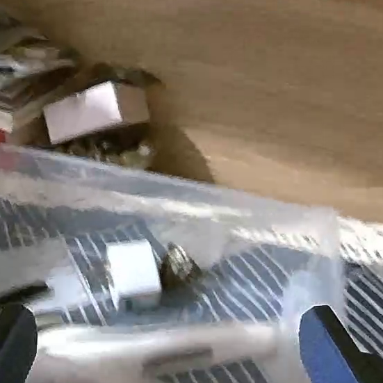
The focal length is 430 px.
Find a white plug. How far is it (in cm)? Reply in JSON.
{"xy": [134, 275], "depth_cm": 27.0}
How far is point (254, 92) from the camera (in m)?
0.363
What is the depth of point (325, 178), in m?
0.378
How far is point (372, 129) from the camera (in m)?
0.339
